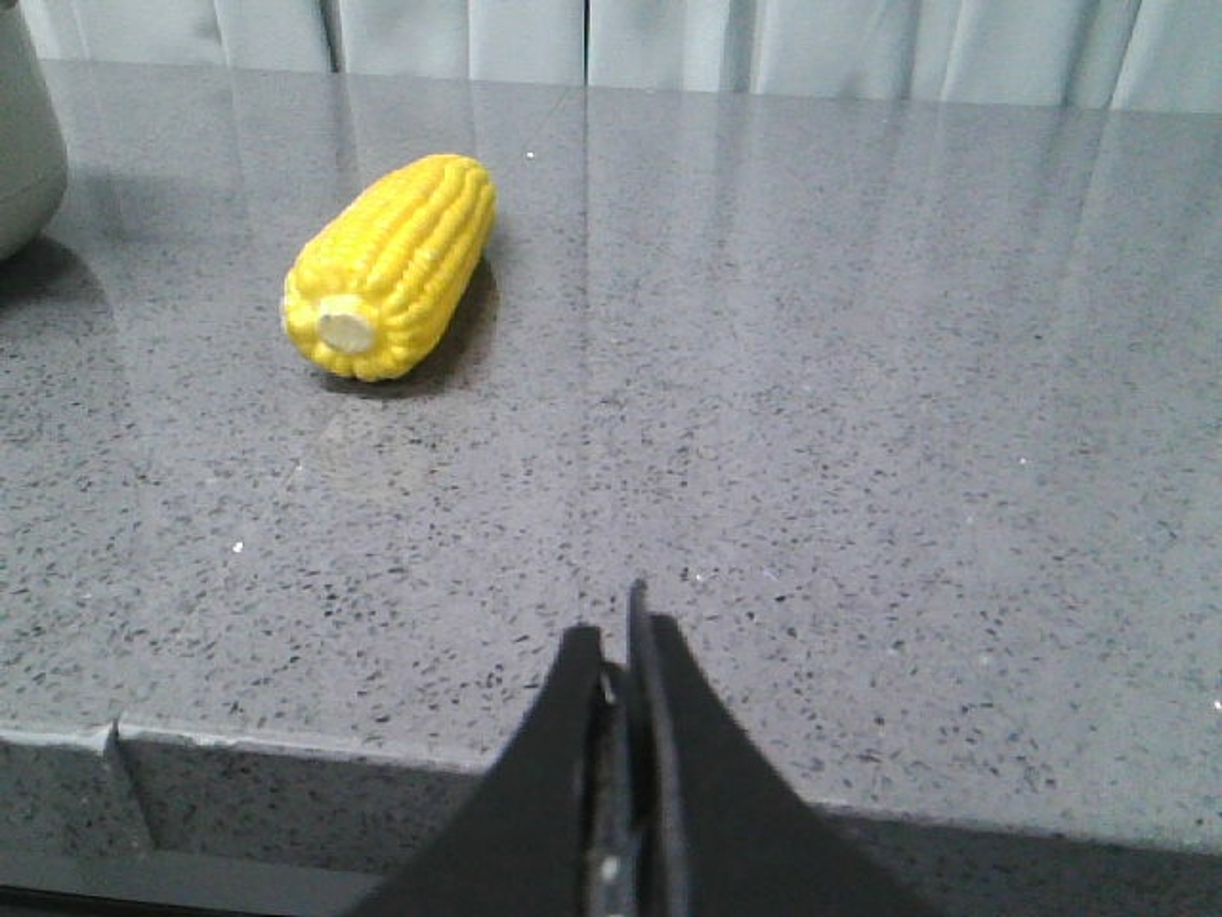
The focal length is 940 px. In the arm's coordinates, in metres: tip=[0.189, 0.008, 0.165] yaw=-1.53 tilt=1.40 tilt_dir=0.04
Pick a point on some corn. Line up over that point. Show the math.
Corn: pixel (392, 264)
Where the gripper would land: below the image
Gap right in the image: about -0.070 m
Gap up in the image: about 0.191 m
Image right, in the arm's axes = (cos(yaw), sin(yaw)) = (cos(-1.53), sin(-1.53)) = (0.041, -0.999)
Image up, in the arm's axes = (-sin(yaw), cos(yaw)) = (0.999, 0.041)
Move = gap right * image right + gap up * image up = -0.070 * (0.041, -0.999) + 0.191 * (0.999, 0.041) = (0.188, 0.078) m
Target = tip + move = (0.189, 0.008) + (0.188, 0.078) = (0.377, 0.086) m
Distance to move = sqrt(0.188^2 + 0.078^2) = 0.204 m
Lined up to begin with (within 0.02 m)? 0.204 >= 0.02, so no
